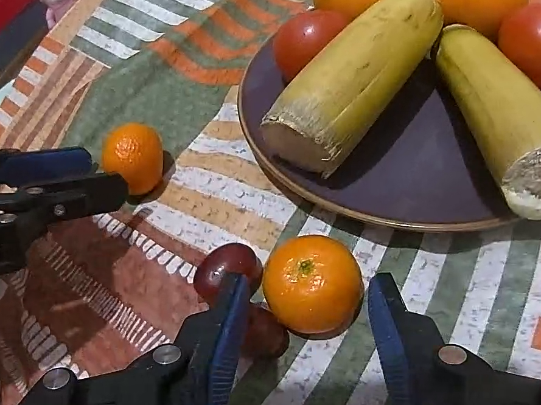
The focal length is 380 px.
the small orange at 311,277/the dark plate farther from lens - The dark plate
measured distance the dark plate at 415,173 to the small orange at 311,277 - 6.9 centimetres
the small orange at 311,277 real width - 3.2 centimetres
